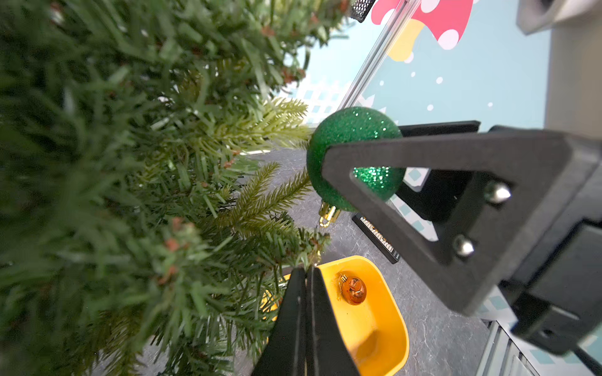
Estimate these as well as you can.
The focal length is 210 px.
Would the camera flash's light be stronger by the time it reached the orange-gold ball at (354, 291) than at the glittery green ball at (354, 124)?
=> no
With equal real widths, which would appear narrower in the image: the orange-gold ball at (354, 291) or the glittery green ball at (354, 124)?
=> the orange-gold ball
